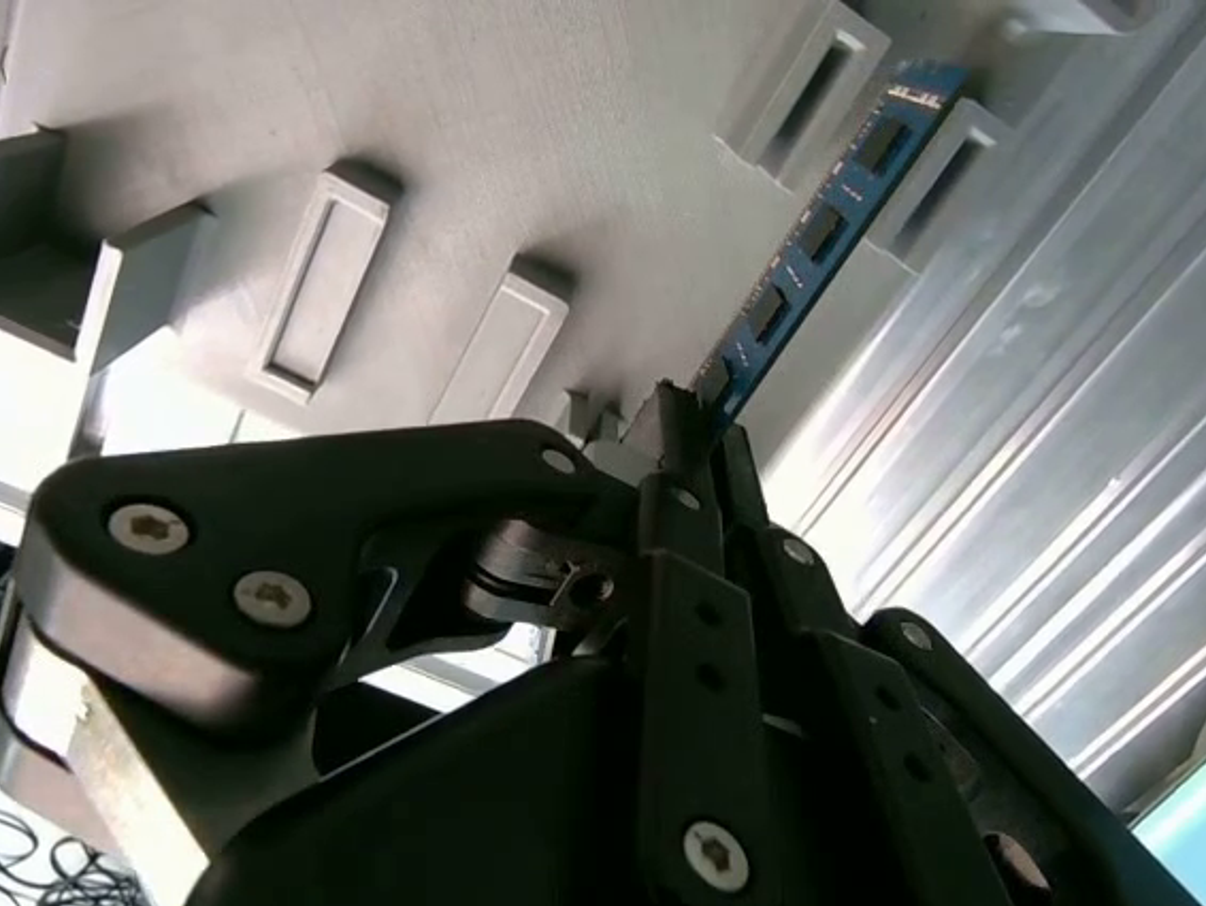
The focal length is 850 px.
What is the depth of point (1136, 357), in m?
0.24
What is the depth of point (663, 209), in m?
0.21
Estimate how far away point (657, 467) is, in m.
0.14
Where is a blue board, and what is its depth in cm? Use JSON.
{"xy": [823, 239], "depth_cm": 14.6}
